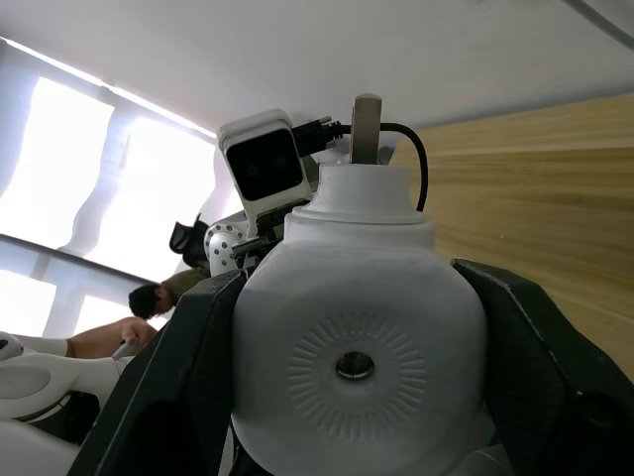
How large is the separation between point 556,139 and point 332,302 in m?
0.44

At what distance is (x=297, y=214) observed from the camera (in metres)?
0.09

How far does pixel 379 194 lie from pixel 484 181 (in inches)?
18.04

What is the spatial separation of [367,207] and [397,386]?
39 millimetres

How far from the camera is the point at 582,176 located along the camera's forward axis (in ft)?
1.20

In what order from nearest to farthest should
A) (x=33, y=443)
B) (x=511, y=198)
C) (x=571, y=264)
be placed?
(x=33, y=443) < (x=571, y=264) < (x=511, y=198)

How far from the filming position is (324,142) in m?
0.24

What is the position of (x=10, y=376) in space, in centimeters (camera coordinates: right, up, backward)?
(-21.7, -9.7, -26.6)

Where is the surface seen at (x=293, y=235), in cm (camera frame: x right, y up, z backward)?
(-0.6, 0.0, -9.2)

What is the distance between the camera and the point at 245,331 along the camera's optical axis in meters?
0.08

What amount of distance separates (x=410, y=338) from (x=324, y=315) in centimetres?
1.8

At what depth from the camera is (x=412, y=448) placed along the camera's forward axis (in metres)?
0.08

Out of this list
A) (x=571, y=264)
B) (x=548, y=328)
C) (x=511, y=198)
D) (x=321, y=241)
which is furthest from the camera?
(x=511, y=198)

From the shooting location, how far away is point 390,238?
0.278 feet

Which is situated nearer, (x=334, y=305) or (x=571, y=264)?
(x=334, y=305)

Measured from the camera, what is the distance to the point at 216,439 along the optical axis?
0.236 feet

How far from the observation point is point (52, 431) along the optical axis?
254 millimetres

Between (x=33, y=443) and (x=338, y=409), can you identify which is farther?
(x=33, y=443)

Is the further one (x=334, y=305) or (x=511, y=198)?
(x=511, y=198)

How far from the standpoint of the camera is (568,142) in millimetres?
399

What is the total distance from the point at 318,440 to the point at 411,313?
0.115 ft

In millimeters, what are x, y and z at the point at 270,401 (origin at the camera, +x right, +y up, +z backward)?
(-10, -35, -83)

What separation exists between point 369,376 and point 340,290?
0.82 inches
